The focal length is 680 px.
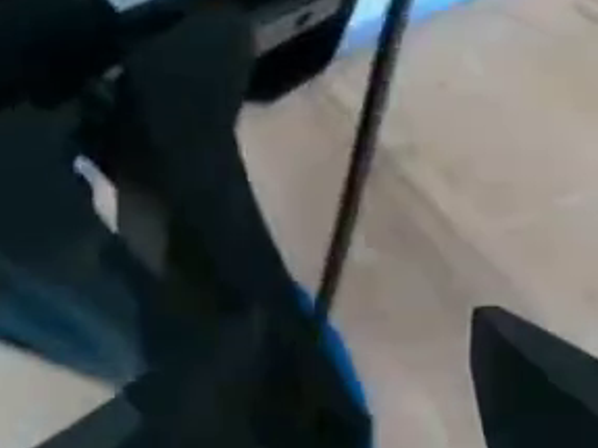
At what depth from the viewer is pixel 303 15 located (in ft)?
0.514

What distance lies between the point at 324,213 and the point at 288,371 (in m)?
0.113

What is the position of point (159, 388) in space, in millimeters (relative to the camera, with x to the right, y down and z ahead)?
(-15, 18, 75)

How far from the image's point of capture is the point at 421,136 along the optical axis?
0.216m

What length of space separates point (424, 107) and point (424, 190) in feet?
0.122

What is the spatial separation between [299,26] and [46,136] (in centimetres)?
7.7

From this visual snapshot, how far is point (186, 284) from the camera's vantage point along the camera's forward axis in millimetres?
99

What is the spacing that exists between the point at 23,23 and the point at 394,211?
124mm

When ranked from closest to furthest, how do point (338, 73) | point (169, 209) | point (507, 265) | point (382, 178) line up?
point (169, 209) → point (507, 265) → point (382, 178) → point (338, 73)

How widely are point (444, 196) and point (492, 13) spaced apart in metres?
0.089

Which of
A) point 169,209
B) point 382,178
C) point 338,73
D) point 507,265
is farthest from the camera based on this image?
point 338,73

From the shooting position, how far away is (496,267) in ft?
0.579

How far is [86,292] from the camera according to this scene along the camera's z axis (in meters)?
0.094

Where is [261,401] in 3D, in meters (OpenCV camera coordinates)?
(-0.005, 0.024, 0.094)

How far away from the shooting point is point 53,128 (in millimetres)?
102

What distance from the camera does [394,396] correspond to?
162 mm

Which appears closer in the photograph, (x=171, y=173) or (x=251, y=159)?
(x=171, y=173)

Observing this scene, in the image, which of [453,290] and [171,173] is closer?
[171,173]

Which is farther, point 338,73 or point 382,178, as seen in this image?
point 338,73

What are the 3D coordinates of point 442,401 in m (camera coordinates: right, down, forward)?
(0.034, 0.041, 0.158)

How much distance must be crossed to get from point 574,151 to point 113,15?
0.137m

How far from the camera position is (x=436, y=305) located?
0.573 ft

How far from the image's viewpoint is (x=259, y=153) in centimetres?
23.5
